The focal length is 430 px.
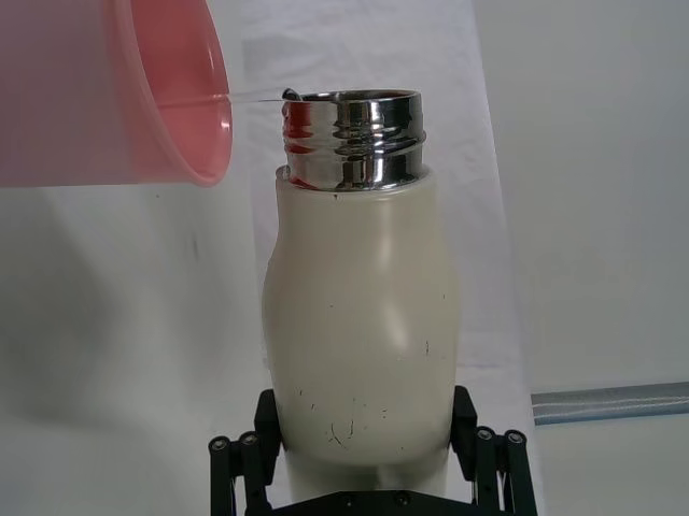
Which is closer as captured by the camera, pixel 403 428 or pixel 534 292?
pixel 403 428

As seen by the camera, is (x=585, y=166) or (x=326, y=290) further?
(x=585, y=166)

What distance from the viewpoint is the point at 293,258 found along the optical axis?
0.134 metres

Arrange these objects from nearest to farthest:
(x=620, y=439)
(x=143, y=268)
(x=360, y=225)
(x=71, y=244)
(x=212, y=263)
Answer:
1. (x=360, y=225)
2. (x=71, y=244)
3. (x=143, y=268)
4. (x=212, y=263)
5. (x=620, y=439)

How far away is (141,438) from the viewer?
223mm

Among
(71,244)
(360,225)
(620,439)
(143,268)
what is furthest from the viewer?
(620,439)

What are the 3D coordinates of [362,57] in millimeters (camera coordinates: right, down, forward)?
(19, -279, 568)

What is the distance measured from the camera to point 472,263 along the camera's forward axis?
0.525m

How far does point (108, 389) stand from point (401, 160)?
0.176 meters

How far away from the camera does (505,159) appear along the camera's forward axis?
0.760 metres

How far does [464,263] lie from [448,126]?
0.181 m

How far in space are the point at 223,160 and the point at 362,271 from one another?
62 mm

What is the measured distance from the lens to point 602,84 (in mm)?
751

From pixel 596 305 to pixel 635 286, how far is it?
7.5 cm

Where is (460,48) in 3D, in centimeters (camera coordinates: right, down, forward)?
(14.9, -28.8, 56.1)

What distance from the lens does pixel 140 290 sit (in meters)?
0.237

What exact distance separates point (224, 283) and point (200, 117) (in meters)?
0.240

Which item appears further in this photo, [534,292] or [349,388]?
[534,292]

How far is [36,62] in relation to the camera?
9.1 centimetres

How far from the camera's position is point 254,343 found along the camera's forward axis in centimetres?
44.0

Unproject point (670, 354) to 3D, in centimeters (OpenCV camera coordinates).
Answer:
(54.6, 15.2, 71.1)

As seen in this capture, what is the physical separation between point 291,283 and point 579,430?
29.59 inches

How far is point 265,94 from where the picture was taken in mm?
571
